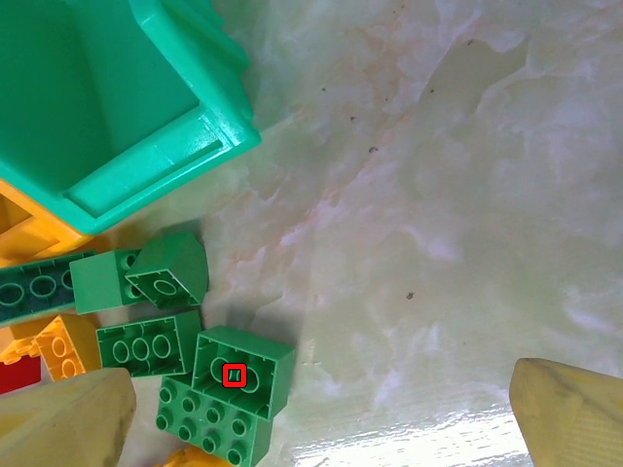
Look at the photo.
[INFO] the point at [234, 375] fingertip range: 11.3 cm
